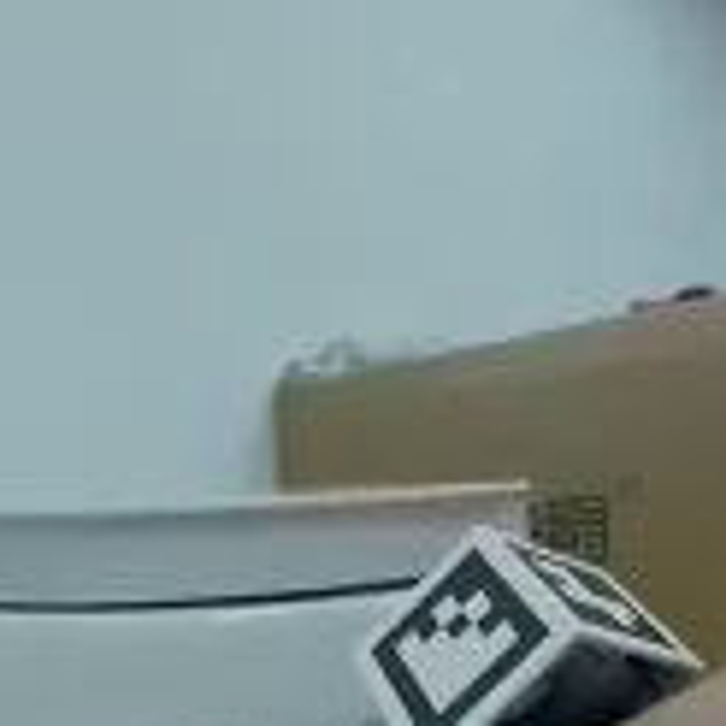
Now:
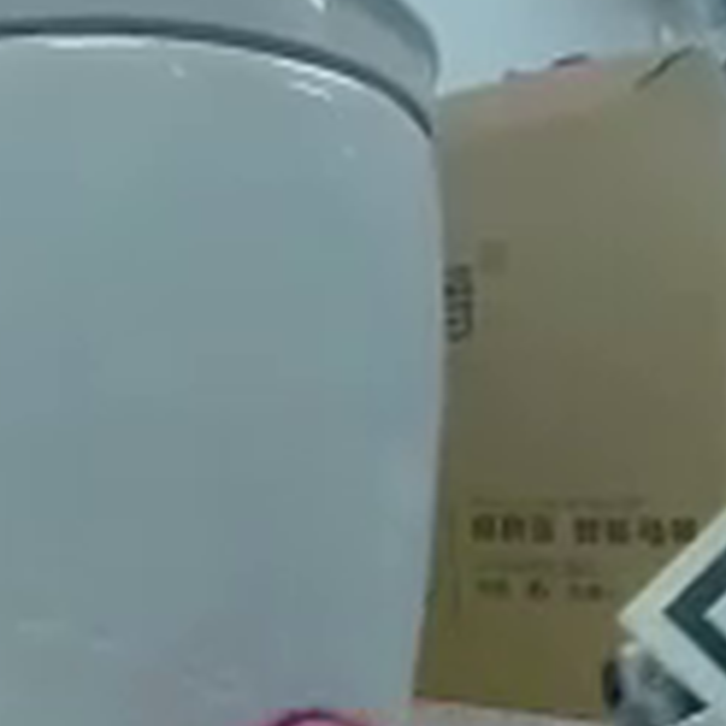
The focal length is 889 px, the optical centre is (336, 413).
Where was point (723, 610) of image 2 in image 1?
moved
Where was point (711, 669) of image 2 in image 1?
moved
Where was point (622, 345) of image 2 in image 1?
out of view
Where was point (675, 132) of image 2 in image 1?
out of view
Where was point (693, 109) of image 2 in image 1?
out of view
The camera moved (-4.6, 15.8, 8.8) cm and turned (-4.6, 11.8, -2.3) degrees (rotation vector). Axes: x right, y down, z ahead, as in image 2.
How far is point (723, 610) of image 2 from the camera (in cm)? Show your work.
Match in image 1: it moved, so can't triangulate
Depth by eye ≈ 20.9 cm
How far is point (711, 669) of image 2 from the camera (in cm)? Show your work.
Match in image 1: it moved, so can't triangulate
Depth by eye ≈ 20.2 cm
